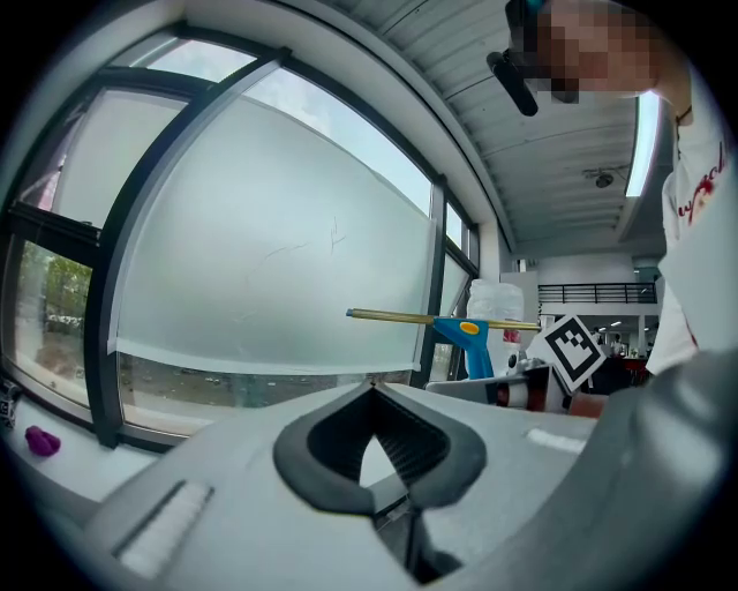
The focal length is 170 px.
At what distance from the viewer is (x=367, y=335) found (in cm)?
94.9

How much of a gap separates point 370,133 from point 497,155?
52.80 inches

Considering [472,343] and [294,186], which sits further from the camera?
[294,186]

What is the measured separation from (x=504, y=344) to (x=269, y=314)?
95.7cm

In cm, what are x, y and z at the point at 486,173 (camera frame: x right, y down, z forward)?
(118.4, -126.3, 138.6)

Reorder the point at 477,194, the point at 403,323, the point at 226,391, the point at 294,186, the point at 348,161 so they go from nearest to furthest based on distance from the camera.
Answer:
the point at 226,391, the point at 294,186, the point at 348,161, the point at 403,323, the point at 477,194

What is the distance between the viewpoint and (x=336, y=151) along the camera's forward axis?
0.817 meters

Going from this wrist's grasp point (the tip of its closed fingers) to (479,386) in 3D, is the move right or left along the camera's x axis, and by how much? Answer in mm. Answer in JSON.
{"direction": "right", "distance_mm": 100}

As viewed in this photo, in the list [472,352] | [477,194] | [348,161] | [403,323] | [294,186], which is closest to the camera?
[472,352]

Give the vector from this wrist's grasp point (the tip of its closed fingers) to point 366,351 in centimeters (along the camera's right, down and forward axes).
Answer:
(-3.7, 25.7, 83.2)

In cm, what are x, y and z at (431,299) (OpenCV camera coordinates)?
(45.3, 2.8, 126.2)

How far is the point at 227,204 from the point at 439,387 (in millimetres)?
848

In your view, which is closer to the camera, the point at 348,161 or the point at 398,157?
the point at 348,161

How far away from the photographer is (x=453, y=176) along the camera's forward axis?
144.5 centimetres

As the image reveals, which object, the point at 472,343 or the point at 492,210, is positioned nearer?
the point at 472,343

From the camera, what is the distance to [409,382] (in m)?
1.200

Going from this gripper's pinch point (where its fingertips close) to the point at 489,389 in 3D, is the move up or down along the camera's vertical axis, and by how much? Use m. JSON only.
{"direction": "down", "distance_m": 0.039}

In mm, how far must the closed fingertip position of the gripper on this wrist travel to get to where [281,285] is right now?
675

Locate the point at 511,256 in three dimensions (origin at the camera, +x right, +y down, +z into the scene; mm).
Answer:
(2488, -693, 2568)

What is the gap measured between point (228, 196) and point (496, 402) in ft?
3.022

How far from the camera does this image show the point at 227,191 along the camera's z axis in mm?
507

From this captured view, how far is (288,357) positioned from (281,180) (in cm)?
77.9

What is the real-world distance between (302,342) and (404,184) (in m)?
1.340

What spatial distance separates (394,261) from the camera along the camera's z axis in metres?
1.104

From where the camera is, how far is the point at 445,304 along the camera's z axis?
4.849ft

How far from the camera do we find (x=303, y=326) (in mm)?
721

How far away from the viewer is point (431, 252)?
4.440ft
